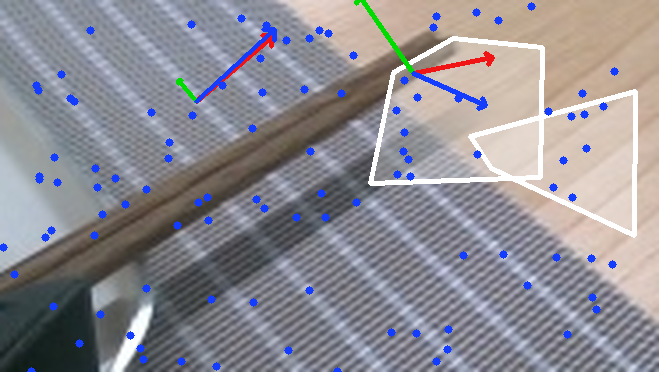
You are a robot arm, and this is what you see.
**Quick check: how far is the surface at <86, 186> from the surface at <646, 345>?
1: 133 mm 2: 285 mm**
1

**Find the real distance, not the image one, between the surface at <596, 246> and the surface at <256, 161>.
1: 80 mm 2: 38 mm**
1

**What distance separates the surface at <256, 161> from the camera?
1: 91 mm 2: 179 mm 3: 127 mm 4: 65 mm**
2

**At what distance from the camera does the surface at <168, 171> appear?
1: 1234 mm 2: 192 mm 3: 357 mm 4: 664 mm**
2

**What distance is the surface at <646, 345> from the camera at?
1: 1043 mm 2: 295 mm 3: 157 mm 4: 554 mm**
3

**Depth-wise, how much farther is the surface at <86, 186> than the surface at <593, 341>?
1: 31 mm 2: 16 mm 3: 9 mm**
1

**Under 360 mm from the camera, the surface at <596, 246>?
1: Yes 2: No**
1

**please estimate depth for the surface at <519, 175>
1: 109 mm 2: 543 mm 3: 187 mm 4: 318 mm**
3

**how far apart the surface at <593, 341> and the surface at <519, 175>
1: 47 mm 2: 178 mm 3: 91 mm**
1

